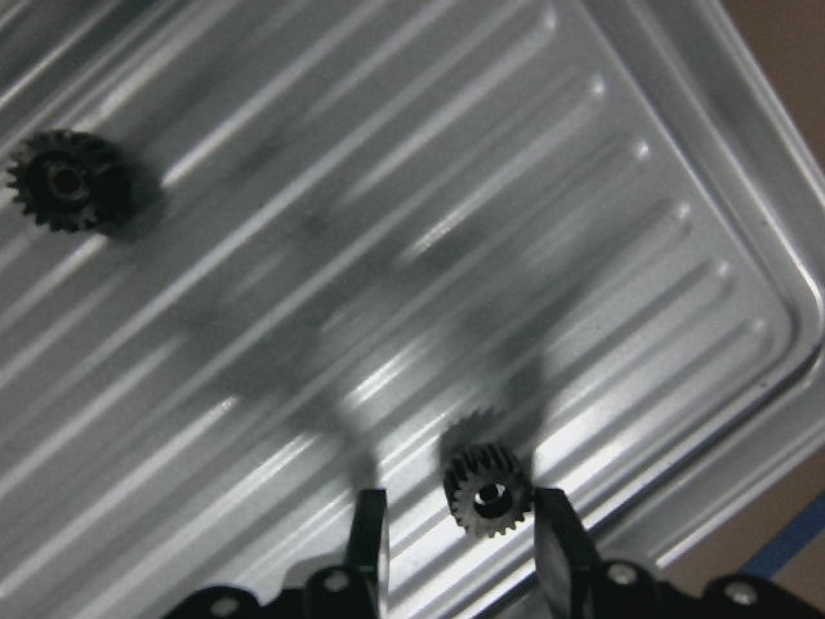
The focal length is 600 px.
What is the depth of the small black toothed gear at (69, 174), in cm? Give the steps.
True size ≈ 2.1 cm
Opposite edges: (69, 132), (69, 231)
Size in the image = 231 − 132 = 99 px
Depth = focal length × true size ÷ size in the image = 600 × 2.1 ÷ 99 = 12.7 cm
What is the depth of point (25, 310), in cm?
14.6
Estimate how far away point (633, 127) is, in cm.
14.9
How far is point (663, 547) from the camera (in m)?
0.17
